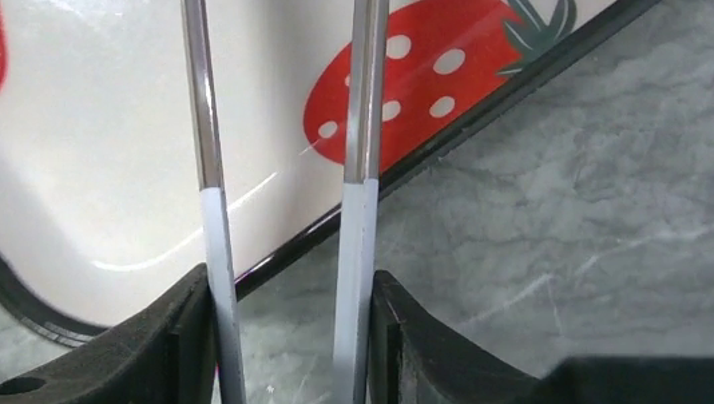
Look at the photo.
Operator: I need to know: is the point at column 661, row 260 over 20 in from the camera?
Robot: no
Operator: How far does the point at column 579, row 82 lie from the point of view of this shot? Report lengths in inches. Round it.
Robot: 7 in
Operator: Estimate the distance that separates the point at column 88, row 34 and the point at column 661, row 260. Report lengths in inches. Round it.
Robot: 7 in
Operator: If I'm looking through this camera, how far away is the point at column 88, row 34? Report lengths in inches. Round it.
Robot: 7 in
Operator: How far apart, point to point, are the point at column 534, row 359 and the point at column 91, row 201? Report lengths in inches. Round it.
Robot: 6 in
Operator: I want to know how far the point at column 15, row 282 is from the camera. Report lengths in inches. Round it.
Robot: 6 in
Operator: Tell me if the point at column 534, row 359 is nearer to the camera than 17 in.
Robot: yes
